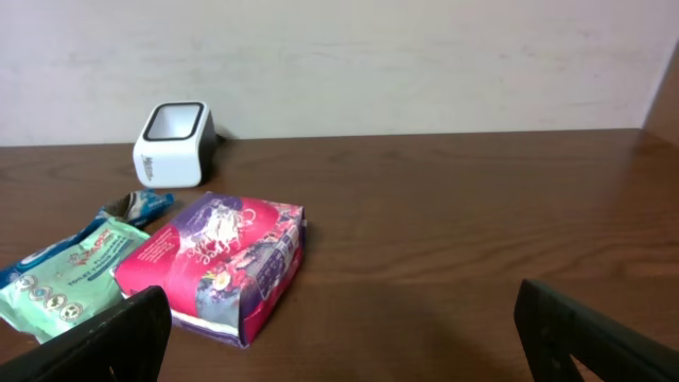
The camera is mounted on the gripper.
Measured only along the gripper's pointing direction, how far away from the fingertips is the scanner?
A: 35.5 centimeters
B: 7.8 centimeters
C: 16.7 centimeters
A: 35.5 centimeters

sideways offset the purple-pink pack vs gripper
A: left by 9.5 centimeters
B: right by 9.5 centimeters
A: left by 9.5 centimeters

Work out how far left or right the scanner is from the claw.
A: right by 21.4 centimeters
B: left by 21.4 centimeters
B: left by 21.4 centimeters

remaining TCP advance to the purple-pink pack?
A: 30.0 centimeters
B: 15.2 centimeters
B: 15.2 centimeters

